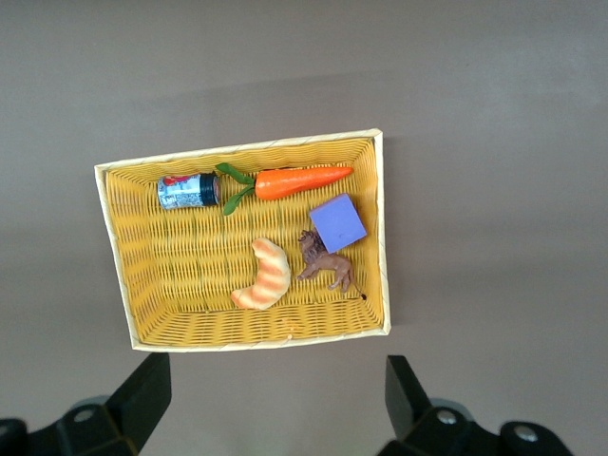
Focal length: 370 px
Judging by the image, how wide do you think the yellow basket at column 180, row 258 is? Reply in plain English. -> Just about 384 mm.
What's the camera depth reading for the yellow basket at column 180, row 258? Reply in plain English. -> I'd say 581 mm.
